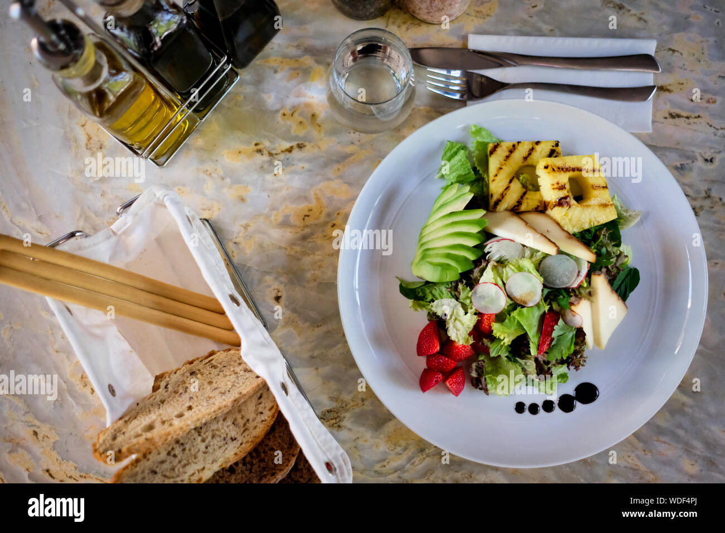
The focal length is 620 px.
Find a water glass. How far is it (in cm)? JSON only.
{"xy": [371, 81], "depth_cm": 53.9}
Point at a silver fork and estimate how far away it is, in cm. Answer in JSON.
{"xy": [491, 86], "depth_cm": 53.3}
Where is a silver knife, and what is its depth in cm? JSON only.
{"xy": [519, 59], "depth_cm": 53.3}
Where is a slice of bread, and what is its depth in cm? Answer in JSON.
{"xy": [180, 403], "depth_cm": 47.8}
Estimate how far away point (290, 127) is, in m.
0.557
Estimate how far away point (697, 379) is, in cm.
55.6
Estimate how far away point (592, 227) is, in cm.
50.4
